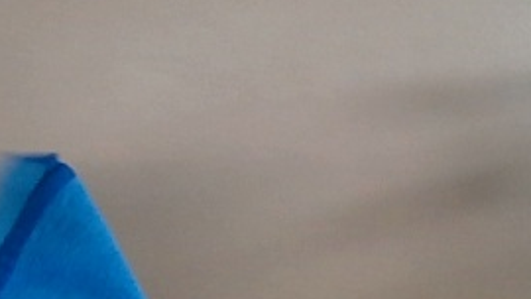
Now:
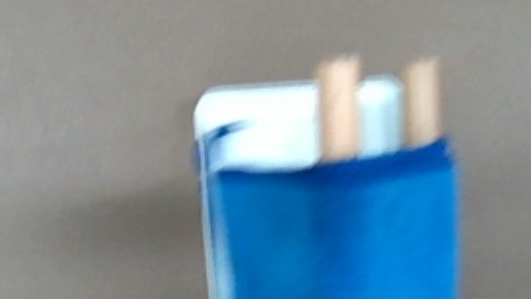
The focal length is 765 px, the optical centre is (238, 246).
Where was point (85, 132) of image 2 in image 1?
out of view
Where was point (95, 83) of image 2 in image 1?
out of view
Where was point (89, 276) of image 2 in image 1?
out of view
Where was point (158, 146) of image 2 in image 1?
out of view
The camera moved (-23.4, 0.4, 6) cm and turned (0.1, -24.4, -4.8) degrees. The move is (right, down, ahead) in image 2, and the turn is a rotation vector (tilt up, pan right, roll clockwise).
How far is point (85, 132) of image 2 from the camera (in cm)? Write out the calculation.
Match in image 1: out of view, so can't triangulate
Estimated depth ≈ 37.9 cm
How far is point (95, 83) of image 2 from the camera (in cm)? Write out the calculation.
Match in image 1: out of view, so can't triangulate
Estimated depth ≈ 37.8 cm
